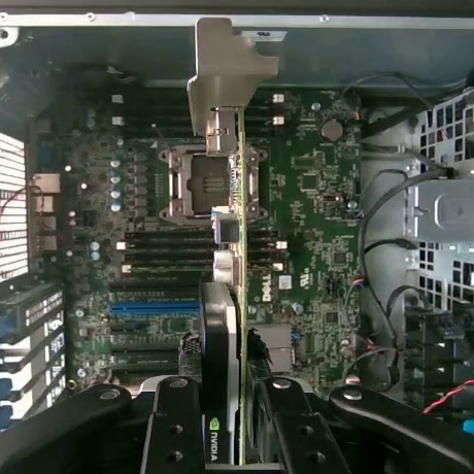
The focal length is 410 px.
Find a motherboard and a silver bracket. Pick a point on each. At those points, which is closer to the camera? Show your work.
Motherboard: at (130, 246), depth: about 38.0 cm
Silver bracket: at (455, 210), depth: about 31.4 cm
Compare the depths: 31.4 < 38.0
Closer: silver bracket
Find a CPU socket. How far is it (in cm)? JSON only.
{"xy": [199, 177], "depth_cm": 38.4}
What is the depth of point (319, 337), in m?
0.40
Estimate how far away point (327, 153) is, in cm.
39.0
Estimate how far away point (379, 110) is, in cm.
40.4
